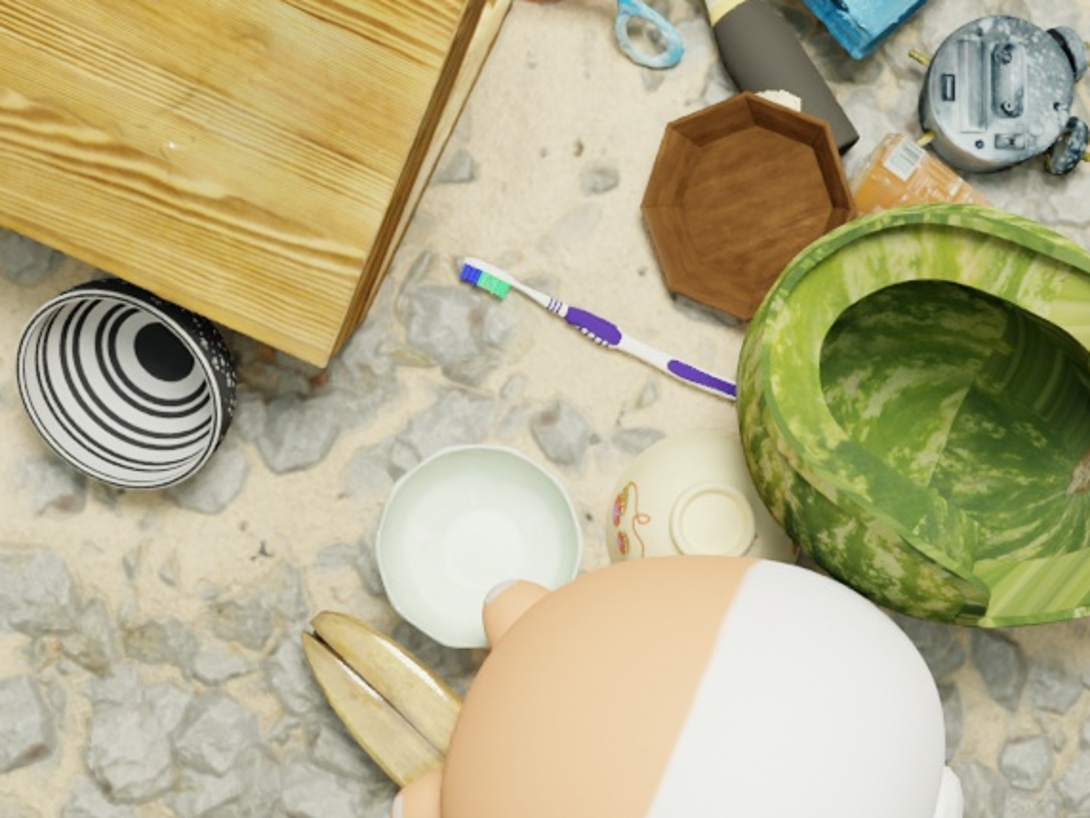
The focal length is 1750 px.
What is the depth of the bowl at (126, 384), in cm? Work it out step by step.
Opposite edges: (15, 381), (237, 381)
Actual span ≈ 12.6 cm
Span in the image = 237 - 15 = 222 px
Depth = focal length × actual span / span in the image = 1750 × 12.6 / 222 = 99.3 cm
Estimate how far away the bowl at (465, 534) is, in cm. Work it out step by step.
Opposite edges: (373, 546), (582, 546)
Actual span ≈ 12.1 cm
Span in the image = 582 - 373 = 209 px
Depth = focal length × actual span / span in the image = 1750 × 12.1 / 209 = 101.3 cm
